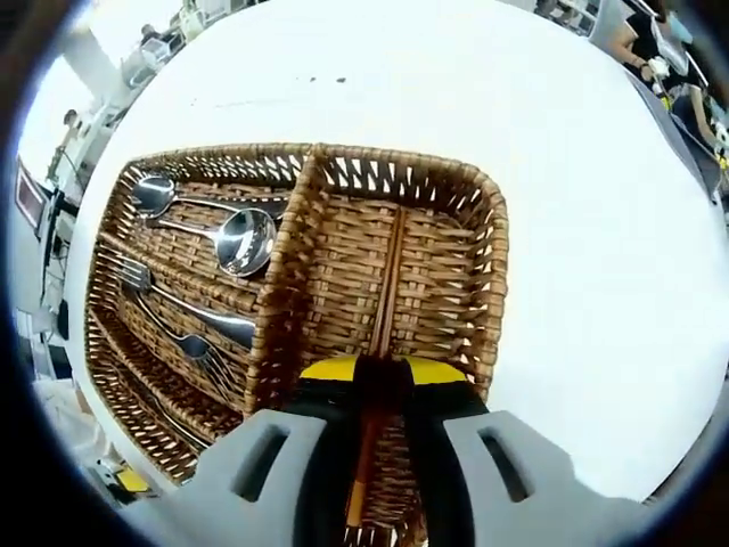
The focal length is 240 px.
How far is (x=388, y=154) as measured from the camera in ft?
0.332

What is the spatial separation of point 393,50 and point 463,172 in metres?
0.225

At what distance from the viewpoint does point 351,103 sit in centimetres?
17.7

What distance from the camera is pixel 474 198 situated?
11.3 cm

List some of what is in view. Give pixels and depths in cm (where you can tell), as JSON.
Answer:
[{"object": "fork", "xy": [137, 274]}, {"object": "tray", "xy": [492, 234], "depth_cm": 9.2}, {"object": "thin brown stick", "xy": [387, 279], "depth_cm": 13.1}]

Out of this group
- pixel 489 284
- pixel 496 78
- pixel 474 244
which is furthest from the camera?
pixel 496 78

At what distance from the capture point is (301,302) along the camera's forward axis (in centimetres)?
12.5

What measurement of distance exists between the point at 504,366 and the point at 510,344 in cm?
1.4

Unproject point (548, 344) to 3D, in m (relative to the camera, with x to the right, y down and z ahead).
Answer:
(0.109, 0.059, 0.120)

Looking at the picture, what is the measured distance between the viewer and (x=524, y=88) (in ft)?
0.602

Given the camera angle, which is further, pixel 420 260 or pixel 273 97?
pixel 273 97

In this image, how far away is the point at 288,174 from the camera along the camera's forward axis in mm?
137

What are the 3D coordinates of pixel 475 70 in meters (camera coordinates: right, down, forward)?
(0.105, -0.201, 0.191)

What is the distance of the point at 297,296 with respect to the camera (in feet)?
0.391

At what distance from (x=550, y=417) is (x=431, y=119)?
0.241m

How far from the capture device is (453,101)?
174 millimetres

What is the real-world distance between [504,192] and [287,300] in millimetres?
151

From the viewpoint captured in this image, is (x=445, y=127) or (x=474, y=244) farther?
(x=445, y=127)
